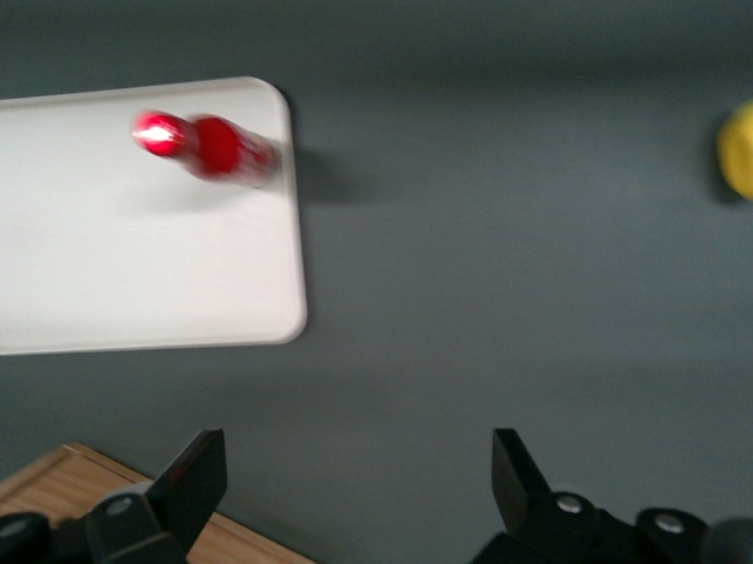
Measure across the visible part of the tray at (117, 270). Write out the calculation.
Real size ≈ 27.0 cm
Edges: (143, 87), (154, 347)
Size in the image = √((154 - 143)² + (347 - 87)²) = 260 px
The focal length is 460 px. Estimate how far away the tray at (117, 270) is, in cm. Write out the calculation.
Depth = focal length · real size / size in the image = 460 · 27.0 / 260 = 47.8 cm
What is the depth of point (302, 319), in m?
0.478
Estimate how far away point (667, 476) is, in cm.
48.4
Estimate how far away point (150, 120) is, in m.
0.306
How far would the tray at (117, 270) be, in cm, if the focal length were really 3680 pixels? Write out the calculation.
Depth = focal length · real size / size in the image = 3680 · 27.0 / 260 = 382.2 cm
